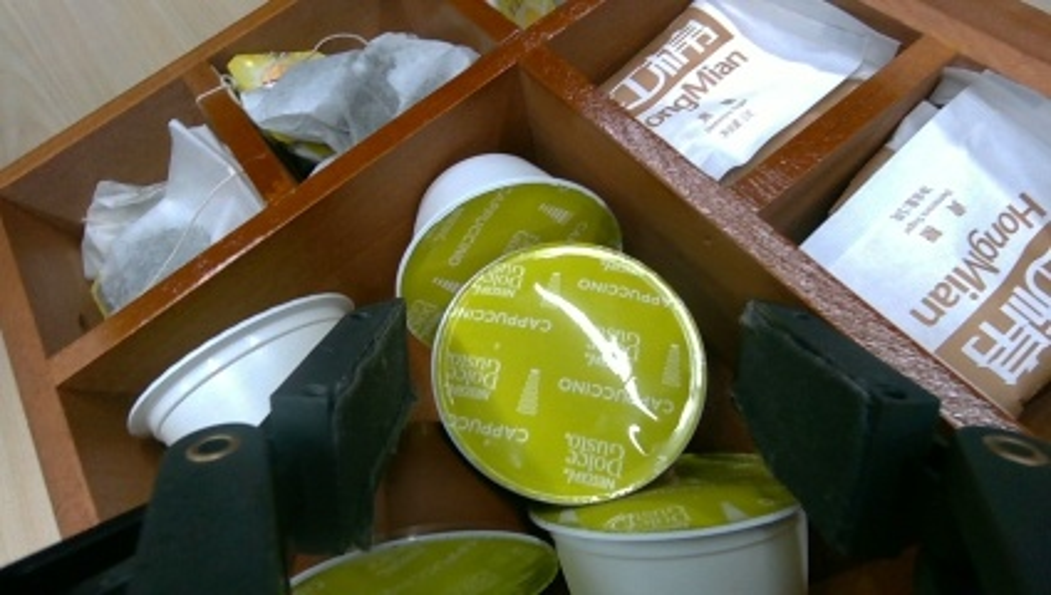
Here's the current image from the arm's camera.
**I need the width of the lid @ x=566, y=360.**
For the lid @ x=566, y=360, the width is 5.2 centimeters.

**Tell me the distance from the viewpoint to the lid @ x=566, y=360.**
The z-distance from the camera to the lid @ x=566, y=360 is 10.4 centimeters.

